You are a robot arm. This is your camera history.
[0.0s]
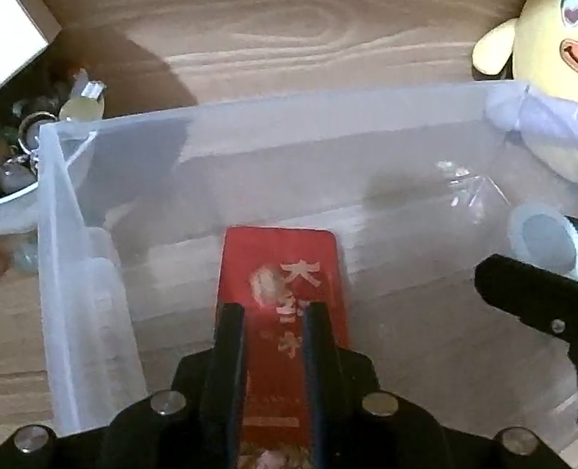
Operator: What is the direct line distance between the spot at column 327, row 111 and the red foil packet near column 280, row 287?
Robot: 7.9 cm.
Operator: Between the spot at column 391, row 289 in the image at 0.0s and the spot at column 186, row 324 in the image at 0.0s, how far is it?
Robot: 9.8 cm.
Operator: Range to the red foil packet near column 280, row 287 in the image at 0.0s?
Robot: 19.6 cm.
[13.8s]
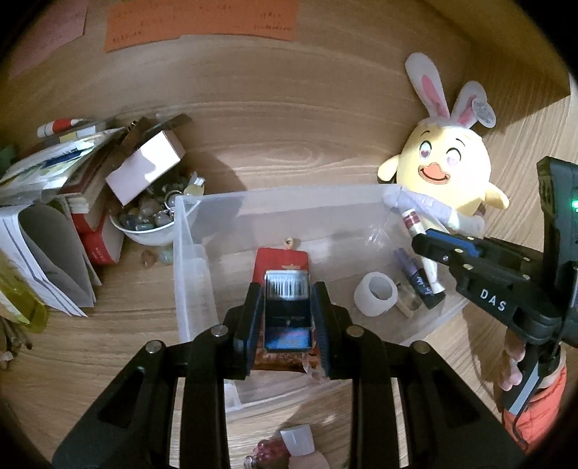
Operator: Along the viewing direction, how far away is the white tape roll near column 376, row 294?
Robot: 19.7 cm.
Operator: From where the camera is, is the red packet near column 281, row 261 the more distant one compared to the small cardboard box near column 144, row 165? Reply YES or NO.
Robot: YES.
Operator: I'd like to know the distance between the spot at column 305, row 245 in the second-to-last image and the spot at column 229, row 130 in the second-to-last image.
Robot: 6.9 cm.
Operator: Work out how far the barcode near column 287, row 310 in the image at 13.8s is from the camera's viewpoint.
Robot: 11.5 cm.
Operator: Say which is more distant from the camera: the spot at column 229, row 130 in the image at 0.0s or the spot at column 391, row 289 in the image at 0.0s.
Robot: The spot at column 391, row 289 in the image at 0.0s.
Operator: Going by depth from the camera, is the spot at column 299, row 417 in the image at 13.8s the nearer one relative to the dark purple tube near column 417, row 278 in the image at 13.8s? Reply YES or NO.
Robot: YES.
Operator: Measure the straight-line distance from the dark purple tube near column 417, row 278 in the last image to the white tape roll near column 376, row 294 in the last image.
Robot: 6.4 cm.
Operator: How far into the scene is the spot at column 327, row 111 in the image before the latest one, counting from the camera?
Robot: 18.6 cm.
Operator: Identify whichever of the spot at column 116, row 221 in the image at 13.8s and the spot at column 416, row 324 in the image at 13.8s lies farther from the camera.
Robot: The spot at column 416, row 324 in the image at 13.8s.
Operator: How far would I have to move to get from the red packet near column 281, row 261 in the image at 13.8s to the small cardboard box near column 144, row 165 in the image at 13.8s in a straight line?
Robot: 16.1 cm.
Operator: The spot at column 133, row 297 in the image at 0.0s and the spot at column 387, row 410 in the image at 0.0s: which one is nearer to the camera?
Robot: The spot at column 387, row 410 in the image at 0.0s.
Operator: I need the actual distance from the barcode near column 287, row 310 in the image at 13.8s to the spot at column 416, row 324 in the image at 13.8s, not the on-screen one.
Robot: 16.9 cm.
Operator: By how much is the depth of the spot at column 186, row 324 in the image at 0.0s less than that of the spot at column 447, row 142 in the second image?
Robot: 3.1 cm.
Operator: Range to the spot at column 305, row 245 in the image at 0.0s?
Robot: 21.6 cm.
